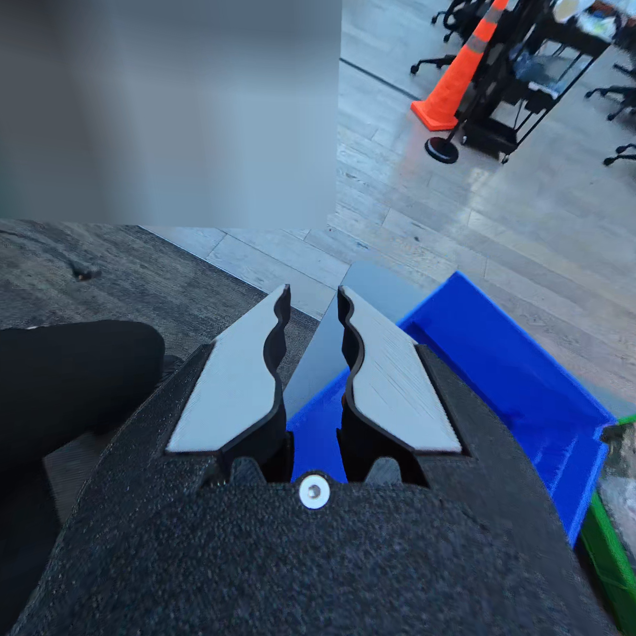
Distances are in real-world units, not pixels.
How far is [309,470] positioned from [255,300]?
0.884 m

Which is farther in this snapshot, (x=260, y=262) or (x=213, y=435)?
(x=260, y=262)

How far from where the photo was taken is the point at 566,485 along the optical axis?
249mm

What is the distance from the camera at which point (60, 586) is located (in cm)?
4.4

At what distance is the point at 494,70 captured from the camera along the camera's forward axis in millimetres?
1690

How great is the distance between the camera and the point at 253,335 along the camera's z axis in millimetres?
97

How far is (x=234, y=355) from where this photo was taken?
0.293 ft

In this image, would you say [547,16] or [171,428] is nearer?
[171,428]

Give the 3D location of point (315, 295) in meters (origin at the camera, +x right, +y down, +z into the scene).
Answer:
(-0.011, -0.099, 1.168)

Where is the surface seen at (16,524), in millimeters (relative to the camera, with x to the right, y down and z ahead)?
(-369, 251, 334)

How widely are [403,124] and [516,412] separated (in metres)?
2.181

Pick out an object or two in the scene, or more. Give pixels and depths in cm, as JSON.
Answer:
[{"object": "empty blue bin", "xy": [503, 377], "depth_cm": 33.2}, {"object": "black cart", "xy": [527, 86], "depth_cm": 160.3}, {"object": "green bin", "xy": [615, 553], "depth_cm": 26.8}, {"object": "table", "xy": [376, 282], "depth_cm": 40.6}]

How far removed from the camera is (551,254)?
1.643 m

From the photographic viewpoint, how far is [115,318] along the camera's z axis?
0.960 m

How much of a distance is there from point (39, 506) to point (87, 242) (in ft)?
3.355

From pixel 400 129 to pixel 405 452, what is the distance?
231.7 centimetres

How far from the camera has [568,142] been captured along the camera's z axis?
2386 mm

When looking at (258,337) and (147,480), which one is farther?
(258,337)
